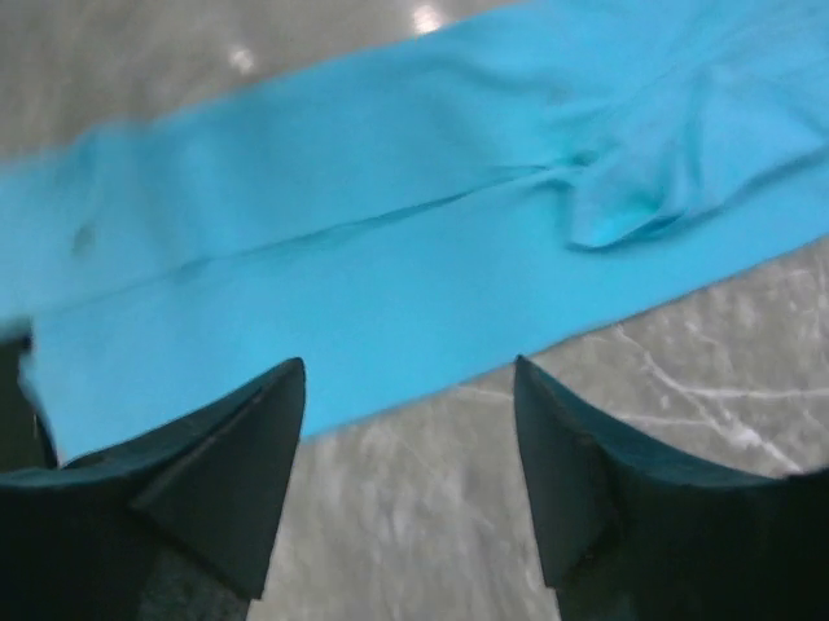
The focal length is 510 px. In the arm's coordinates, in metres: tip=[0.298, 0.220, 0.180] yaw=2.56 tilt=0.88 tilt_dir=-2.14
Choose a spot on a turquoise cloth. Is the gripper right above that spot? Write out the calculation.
Turquoise cloth: at (409, 214)
Where the gripper would land: (422, 339)
Gap right in the image ~ -0.009 m
Gap up in the image ~ 0.077 m
Image right, in the arm's axes = (cos(yaw), sin(yaw)) = (cos(2.56), sin(2.56)) = (-0.836, 0.549)
Image up, in the arm's axes = (-sin(yaw), cos(yaw)) = (-0.549, -0.836)
Move = gap right * image right + gap up * image up = -0.009 * (-0.836, 0.549) + 0.077 * (-0.549, -0.836) = (-0.035, -0.069) m
Target = tip + move = (0.298, 0.220) + (-0.035, -0.069) = (0.263, 0.151) m
Distance to move = sqrt((-0.035)**2 + (-0.069)**2) = 0.077 m
Lined up (within 0.02 m)? 0.077 >= 0.02, so no
